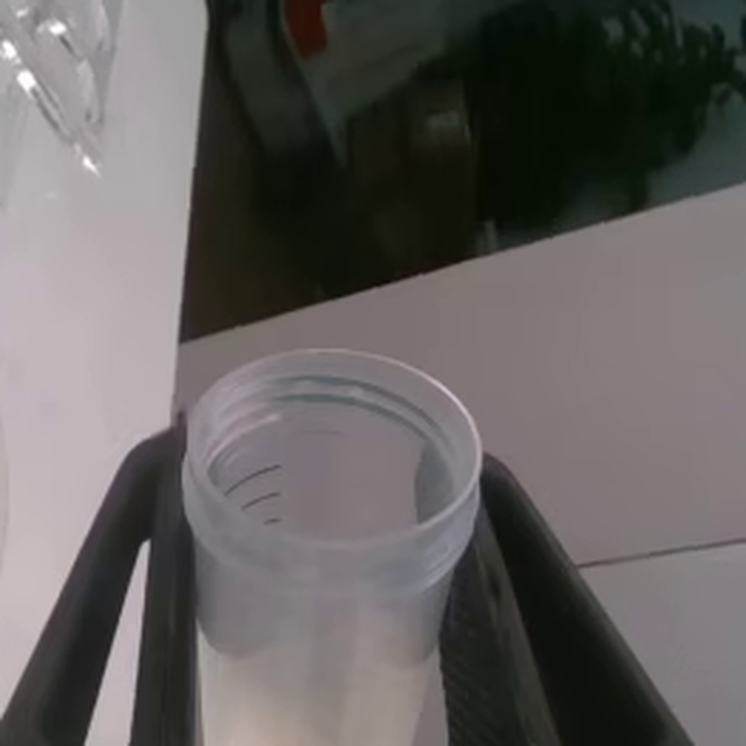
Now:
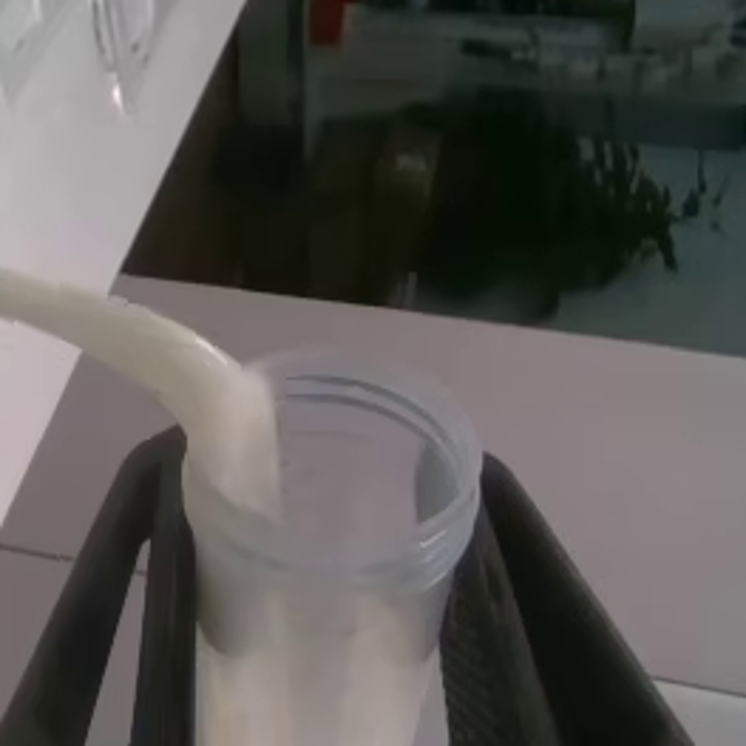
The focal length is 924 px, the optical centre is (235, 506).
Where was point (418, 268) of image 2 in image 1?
[490, 213]
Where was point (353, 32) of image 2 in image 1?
[337, 27]
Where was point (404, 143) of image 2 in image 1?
[427, 105]
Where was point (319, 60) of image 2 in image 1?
[316, 68]
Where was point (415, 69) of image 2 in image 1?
[411, 31]
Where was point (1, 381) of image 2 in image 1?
[90, 456]
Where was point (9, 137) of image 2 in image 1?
[14, 237]
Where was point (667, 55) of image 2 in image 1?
out of view
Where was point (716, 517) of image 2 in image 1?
out of view
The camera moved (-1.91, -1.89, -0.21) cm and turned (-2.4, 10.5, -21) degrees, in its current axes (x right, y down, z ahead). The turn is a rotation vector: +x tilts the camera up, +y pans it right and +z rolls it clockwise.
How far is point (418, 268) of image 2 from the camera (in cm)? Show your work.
Same point in image 1: (490, 213)
Lens distortion: small
Corrected for the turn = (490, 213) rotated by (2.4, -10.5, 21) degrees = (411, 262)
Parallax in x = 411 − 418 = -7 px, too small to triangulate
Estimated depth ≈ 344.8 cm
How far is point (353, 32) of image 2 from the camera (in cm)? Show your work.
Same point in image 1: (337, 27)
Lens distortion: small
Corrected for the turn = (337, 27) rotated by (2.4, -10.5, 21) degrees = (344, 26)
Parallax in x = 344 − 353 = -9 px, too small to triangulate
Estimated depth ≈ 307.0 cm
